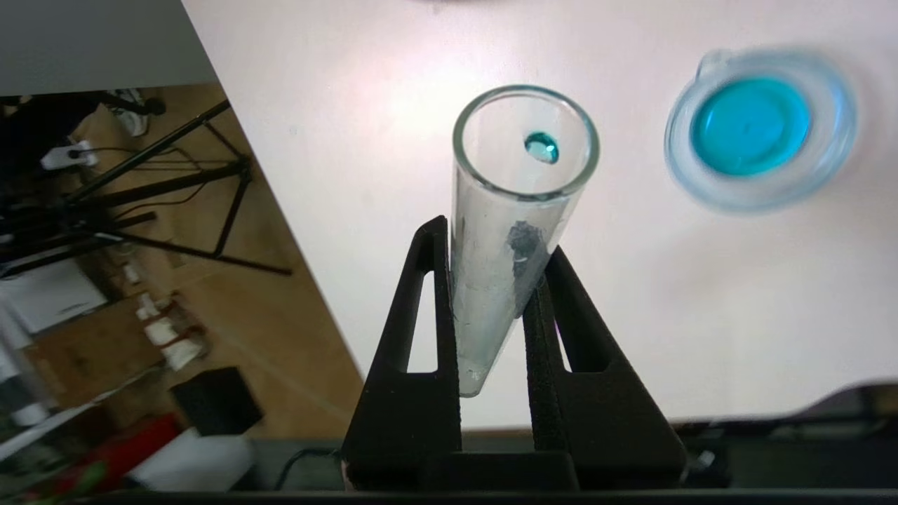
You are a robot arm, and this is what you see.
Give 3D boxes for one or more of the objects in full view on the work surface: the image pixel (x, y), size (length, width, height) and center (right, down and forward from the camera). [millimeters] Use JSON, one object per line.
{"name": "glass dish", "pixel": [755, 130], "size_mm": [97, 97, 18], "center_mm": [189, -72, 278]}

